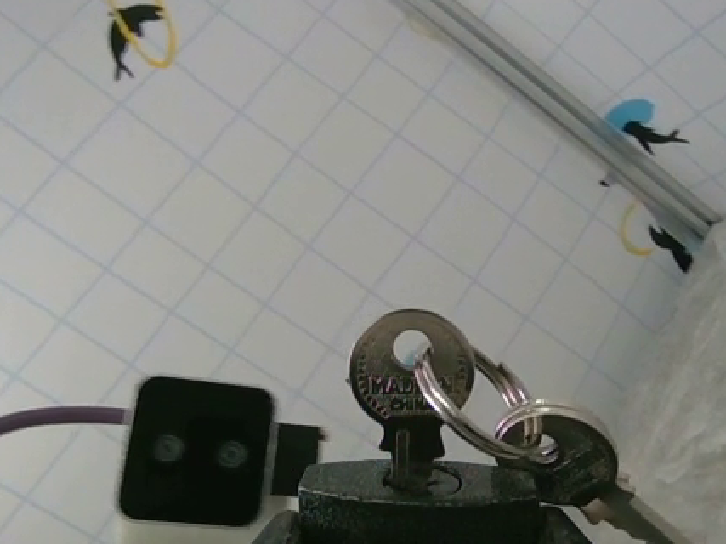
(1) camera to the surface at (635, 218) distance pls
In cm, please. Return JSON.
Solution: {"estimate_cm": 83.0}
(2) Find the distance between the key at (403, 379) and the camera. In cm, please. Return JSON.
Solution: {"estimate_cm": 9.1}
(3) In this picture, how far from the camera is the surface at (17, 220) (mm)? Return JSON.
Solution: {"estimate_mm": 679}
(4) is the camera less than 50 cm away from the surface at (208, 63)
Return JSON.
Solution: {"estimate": false}
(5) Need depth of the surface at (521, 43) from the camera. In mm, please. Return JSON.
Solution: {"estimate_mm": 799}
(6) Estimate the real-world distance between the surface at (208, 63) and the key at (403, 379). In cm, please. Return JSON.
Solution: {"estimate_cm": 72.8}
